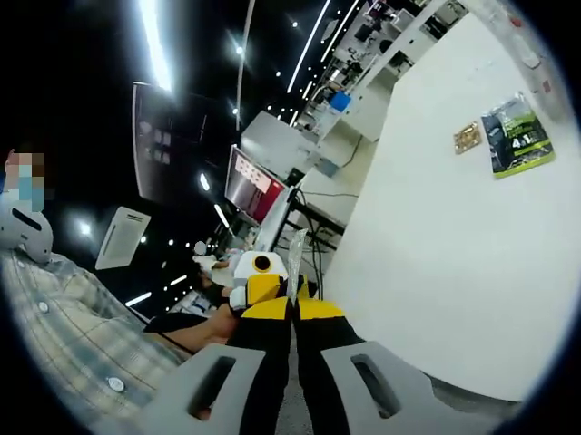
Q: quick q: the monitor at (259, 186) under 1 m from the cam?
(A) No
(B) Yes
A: (B)
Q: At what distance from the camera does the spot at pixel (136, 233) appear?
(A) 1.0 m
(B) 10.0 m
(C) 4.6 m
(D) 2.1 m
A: (D)
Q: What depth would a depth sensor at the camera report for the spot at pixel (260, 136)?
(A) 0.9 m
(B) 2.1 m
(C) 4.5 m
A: (C)
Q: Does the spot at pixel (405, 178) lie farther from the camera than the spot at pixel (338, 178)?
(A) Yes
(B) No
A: (B)
